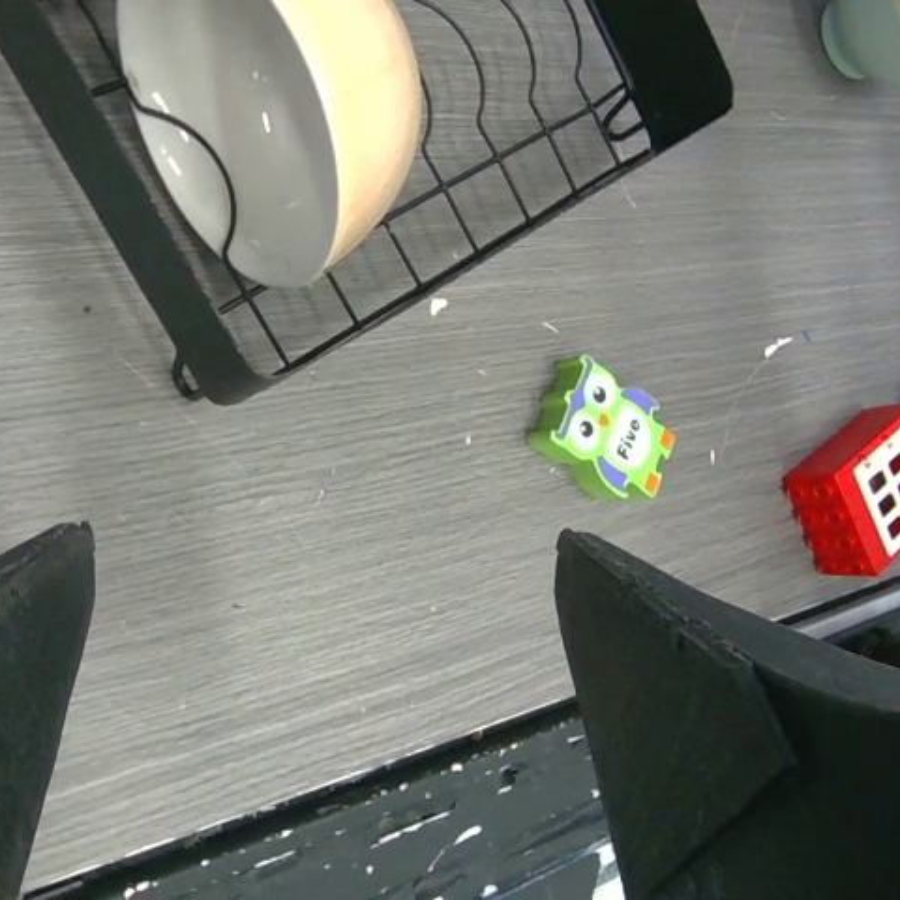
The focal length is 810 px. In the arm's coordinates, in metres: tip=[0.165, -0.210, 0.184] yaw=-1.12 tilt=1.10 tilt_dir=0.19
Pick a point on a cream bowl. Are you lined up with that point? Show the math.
Cream bowl: at (315, 79)
Spot straight below the gripper: (118, 568)
Error right in the image ≈ 0.018 m
Error up in the image ≈ 0.127 m
Image right, in the arm's axes = (cos(yaw), sin(yaw)) = (cos(-1.12), sin(-1.12)) = (0.436, -0.900)
Image up, in the arm's axes = (-sin(yaw), cos(yaw)) = (0.900, 0.436)
Move = error right · image right + error up · image up = 0.018 · (0.436, -0.900) + 0.127 · (0.900, 0.436) = (0.122, 0.039) m
Target = tip + move = (0.165, -0.210) + (0.122, 0.039) = (0.287, -0.171) m
Length of the move = √(0.122² + 0.039²) = 0.128 m
Lined up (within 0.02 m)? 0.128 ≥ 0.02, so no
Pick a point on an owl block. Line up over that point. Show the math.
Owl block: at (597, 432)
Spot straight below the gripper: (118, 568)
Error right in the image ≈ 0.214 m
Error up in the image ≈ 0.066 m
Image right, in the arm's axes = (cos(yaw), sin(yaw)) = (cos(-1.12), sin(-1.12)) = (0.436, -0.900)
Image up, in the arm's axes = (-sin(yaw), cos(yaw)) = (0.900, 0.436)
Move = error right · image right + error up · image up = 0.214 · (0.436, -0.900) + 0.066 · (0.900, 0.436) = (0.153, -0.164) m
Target = tip + move = (0.165, -0.210) + (0.153, -0.164) = (0.318, -0.374) m
Length of the move = √(0.153² + (-0.164)²) = 0.224 m
Already lined up (within 0.02 m)? 0.224 ≥ 0.02, so no
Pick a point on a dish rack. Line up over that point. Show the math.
Dish rack: at (570, 83)
Spot straight below the gripper: (118, 568)
Error right in the image ≈ 0.204 m
Error up in the image ≈ 0.241 m
Image right, in the arm's axes = (cos(yaw), sin(yaw)) = (cos(-1.12), sin(-1.12)) = (0.436, -0.900)
Image up, in the arm's axes = (-sin(yaw), cos(yaw)) = (0.900, 0.436)
Move = error right · image right + error up · image up = 0.204 · (0.436, -0.900) + 0.241 · (0.900, 0.436) = (0.306, -0.079) m
Target = tip + move = (0.165, -0.210) + (0.306, -0.079) = (0.471, -0.289) m
Length of the move = √(0.306² + (-0.079)²) = 0.316 m
Already lined up (within 0.02 m)? 0.316 ≥ 0.02, so no
